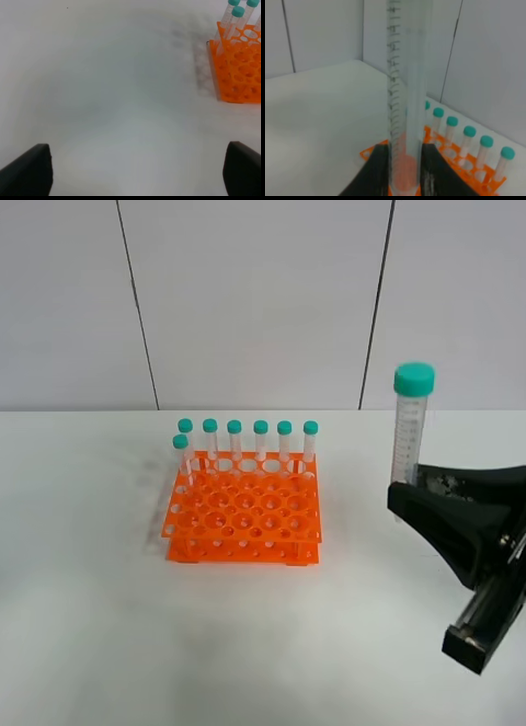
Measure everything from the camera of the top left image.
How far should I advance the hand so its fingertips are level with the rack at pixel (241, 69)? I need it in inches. Still 12.6 inches.
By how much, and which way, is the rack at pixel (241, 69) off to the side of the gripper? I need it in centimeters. 18.9 centimeters to the right, roughly.
